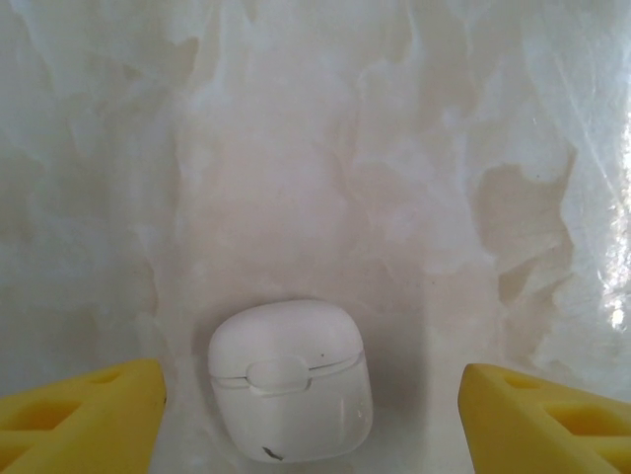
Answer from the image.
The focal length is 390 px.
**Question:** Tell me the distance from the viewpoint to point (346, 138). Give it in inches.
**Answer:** 4.4 inches

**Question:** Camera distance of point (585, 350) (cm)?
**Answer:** 11.3 centimeters

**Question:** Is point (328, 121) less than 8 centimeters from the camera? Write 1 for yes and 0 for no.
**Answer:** 0

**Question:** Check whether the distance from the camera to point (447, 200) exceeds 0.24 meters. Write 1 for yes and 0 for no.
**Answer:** 0

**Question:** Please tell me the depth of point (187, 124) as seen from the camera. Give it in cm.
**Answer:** 11.7 centimeters

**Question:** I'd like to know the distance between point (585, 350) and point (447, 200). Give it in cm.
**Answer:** 6.0 centimeters

